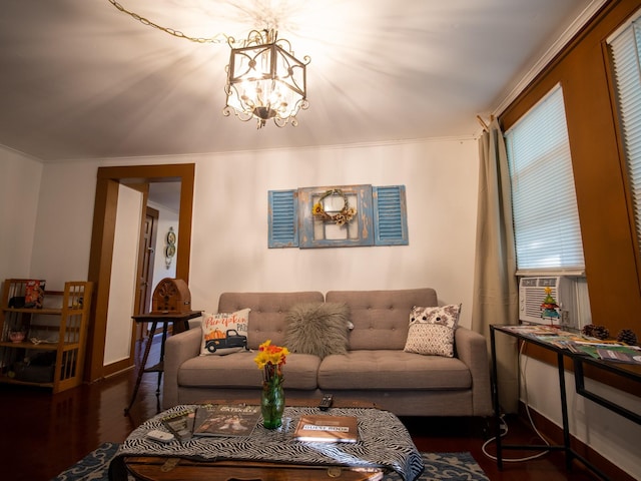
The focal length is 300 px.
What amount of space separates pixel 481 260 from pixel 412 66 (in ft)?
5.26

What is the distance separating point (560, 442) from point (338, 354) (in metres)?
1.45

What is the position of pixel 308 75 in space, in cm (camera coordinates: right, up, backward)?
(-8, 114, -207)

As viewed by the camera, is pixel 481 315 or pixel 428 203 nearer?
pixel 481 315

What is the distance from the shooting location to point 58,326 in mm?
3168

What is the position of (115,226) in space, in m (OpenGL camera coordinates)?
(-2.37, 0.16, -3.48)

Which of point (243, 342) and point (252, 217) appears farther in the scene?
point (252, 217)

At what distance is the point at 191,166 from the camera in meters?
3.28

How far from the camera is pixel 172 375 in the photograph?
6.91 ft

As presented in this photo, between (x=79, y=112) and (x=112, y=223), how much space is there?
1.31m

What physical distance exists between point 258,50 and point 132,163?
2704 millimetres

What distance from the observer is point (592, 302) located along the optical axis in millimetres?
1612

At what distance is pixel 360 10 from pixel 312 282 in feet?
7.08

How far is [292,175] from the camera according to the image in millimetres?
3146

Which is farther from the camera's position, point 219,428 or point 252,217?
point 252,217

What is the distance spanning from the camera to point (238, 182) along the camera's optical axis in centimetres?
321

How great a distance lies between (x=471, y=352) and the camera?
6.34 ft

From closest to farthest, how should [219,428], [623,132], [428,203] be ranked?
[219,428] < [623,132] < [428,203]

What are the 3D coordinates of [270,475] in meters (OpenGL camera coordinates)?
(-0.16, -0.75, -0.96)

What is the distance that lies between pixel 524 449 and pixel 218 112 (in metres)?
3.13

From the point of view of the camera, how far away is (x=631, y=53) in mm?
1402

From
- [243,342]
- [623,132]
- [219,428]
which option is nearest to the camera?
[219,428]

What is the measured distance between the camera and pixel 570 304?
1.82 meters
